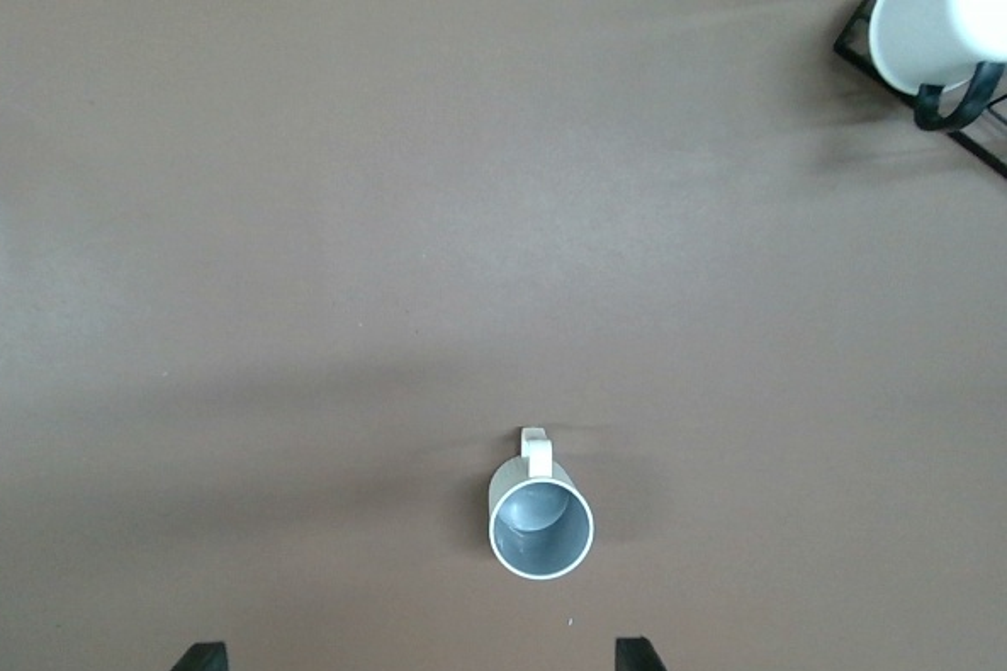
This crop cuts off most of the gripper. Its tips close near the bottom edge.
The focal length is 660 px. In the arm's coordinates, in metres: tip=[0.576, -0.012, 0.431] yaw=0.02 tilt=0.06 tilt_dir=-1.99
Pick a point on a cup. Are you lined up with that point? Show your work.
Cup: at (540, 517)
Where the gripper would land: (462, 396)
Offset right in the image ≈ 0.071 m
Offset up in the image ≈ -0.112 m
Image right, in the arm's axes = (cos(yaw), sin(yaw)) = (cos(0.02), sin(0.02)) = (1.000, 0.020)
Image up, in the arm's axes = (-sin(yaw), cos(yaw)) = (-0.020, 1.000)
Move = offset right × image right + offset up × image up = 0.071 × (1.000, 0.020) + (-0.112) × (-0.020, 1.000) = (0.073, -0.111) m
Goal = tip + move = (0.576, -0.012) + (0.073, -0.111) = (0.649, -0.123) m
Length of the move = √(0.073² + (-0.111)²) = 0.133 m
Lined up (within 0.02 m)? 0.133 ≥ 0.02, so no
